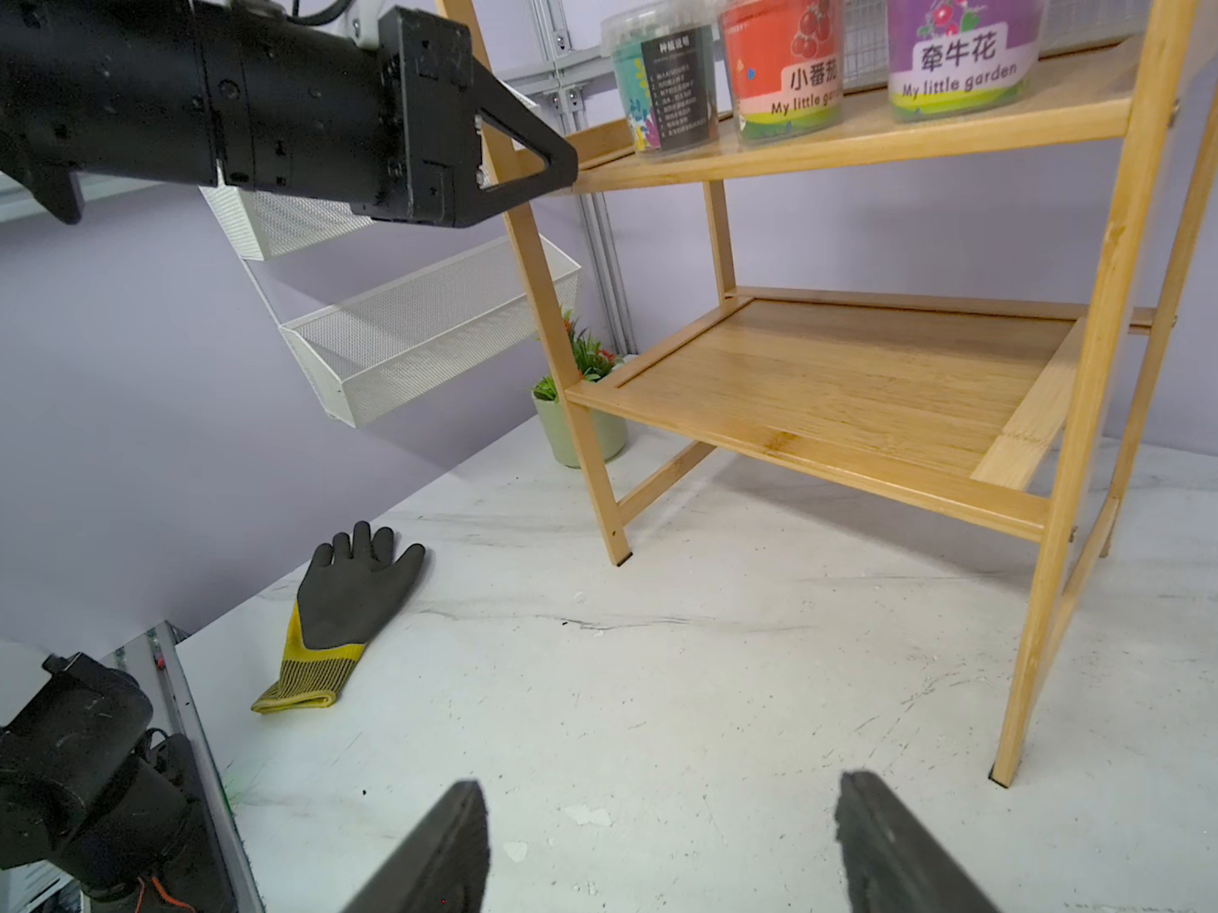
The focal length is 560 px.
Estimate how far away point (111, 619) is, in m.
0.602
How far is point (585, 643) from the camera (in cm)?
47.5
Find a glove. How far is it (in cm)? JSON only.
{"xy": [355, 590], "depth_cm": 57.4}
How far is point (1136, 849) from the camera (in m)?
0.287
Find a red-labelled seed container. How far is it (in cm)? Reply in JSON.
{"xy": [781, 36], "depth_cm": 25.0}
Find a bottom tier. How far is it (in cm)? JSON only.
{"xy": [909, 403], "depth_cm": 33.4}
